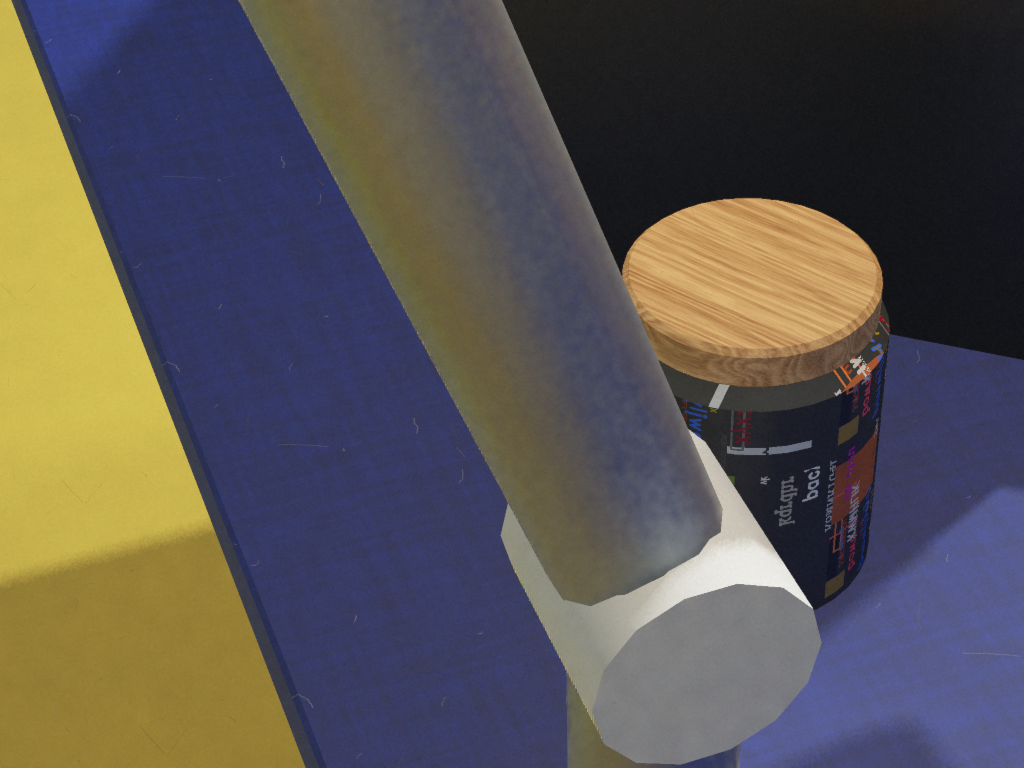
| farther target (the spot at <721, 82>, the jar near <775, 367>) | the spot at <721, 82> |
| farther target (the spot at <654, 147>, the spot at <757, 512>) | the spot at <654, 147> |
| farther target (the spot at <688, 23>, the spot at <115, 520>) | the spot at <115, 520> |
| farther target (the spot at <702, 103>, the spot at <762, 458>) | the spot at <702, 103> |
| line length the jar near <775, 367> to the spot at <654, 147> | 19.0cm |
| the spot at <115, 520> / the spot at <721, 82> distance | 103.0cm |
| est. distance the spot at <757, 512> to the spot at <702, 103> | 18.4cm |
